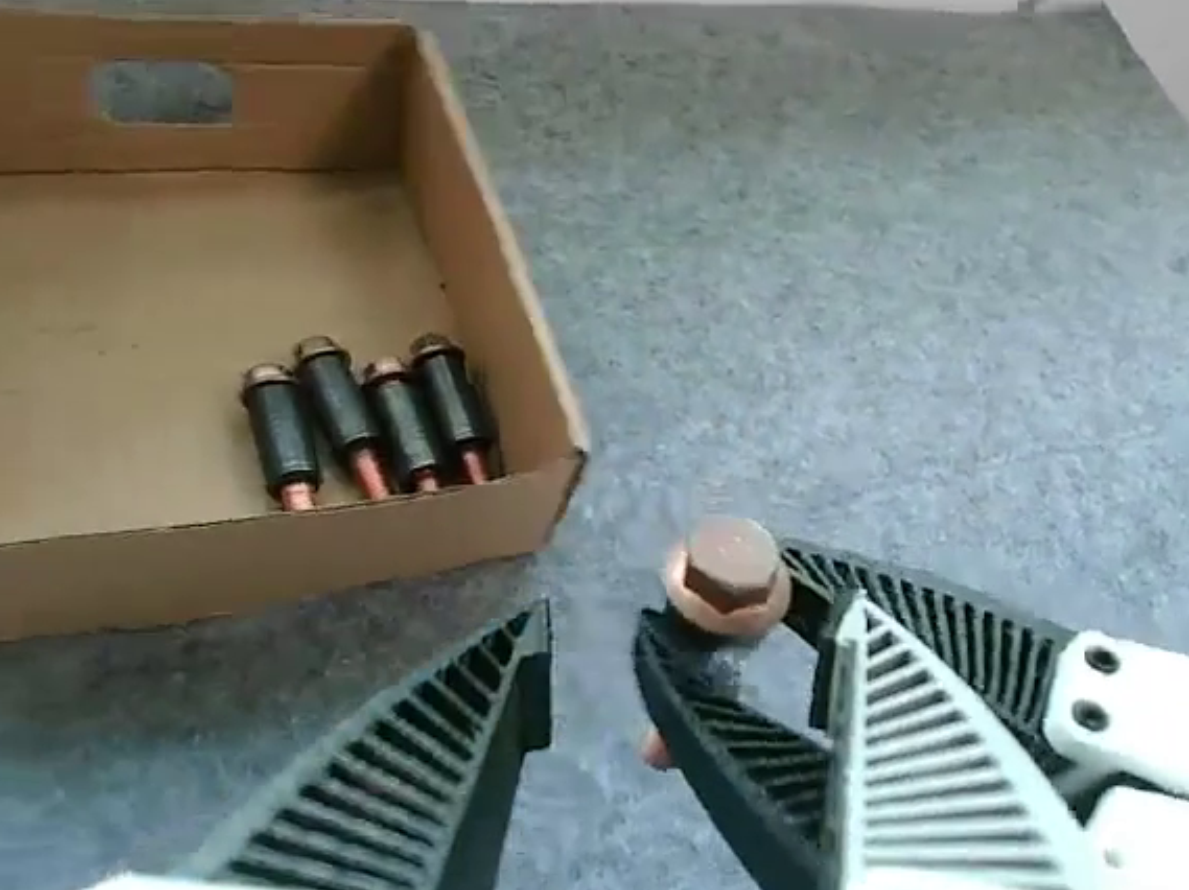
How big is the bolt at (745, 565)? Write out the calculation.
True size ≈ 1.5 cm
Opposite edges: (687, 562), (783, 568)
Size in pixels = √((783 − 687)² + (568 − 562)²) = 96 px
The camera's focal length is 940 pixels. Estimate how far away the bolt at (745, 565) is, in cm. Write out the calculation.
Distance = focal length × true size / size in pixels = 940 × 1.5 / 96 = 14.7 cm
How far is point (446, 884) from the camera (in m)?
0.084
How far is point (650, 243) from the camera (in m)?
0.411
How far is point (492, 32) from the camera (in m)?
0.452
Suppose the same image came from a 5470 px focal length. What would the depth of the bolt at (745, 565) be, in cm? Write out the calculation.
Distance = focal length × true size / size in pixels = 5470 × 1.5 / 96 = 85.5 cm
